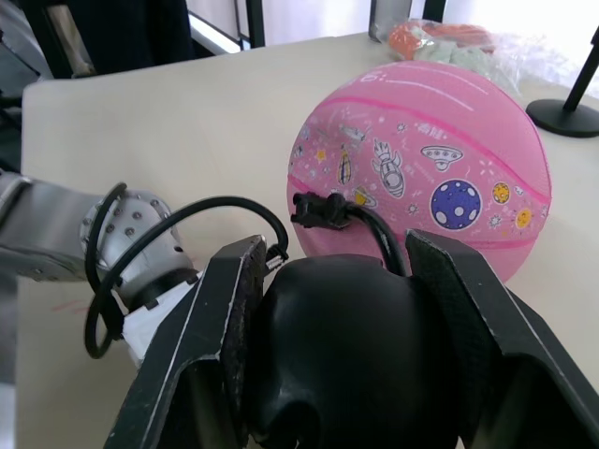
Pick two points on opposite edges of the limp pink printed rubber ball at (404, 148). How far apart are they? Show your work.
Actual size ≈ 16.2 cm
Edges: (308, 117), (550, 196)
Size in pixels = √((550 − 308)² + (196 − 117)²) = 255 px
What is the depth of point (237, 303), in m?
0.067
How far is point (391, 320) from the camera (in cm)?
6.9
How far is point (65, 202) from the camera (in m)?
0.234
